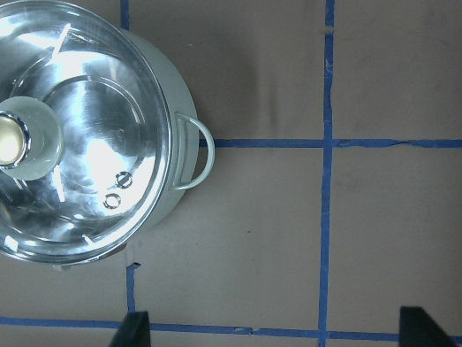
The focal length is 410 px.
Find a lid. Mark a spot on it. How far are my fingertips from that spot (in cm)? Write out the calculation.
Where the fingertips would meet: pixel (271, 318), depth ≈ 16.0 cm
Lid: pixel (49, 52), depth ≈ 44.0 cm
Forward = object depth - fingertip depth = 44.0 - 16.0 = 28.0 cm
Right of the fingertips ≈ -21.7 cm
Down from the fingertips ≈ -18.3 cm
Total distance = sqrt(forward^2 + right^2 + down^2) = sqrt(28.0^2 + (-21.7)^2 + (-18.3)^2) = 39.9 cm
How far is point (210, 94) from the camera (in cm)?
49.5
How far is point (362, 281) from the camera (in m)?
0.505
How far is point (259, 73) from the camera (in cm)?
48.7
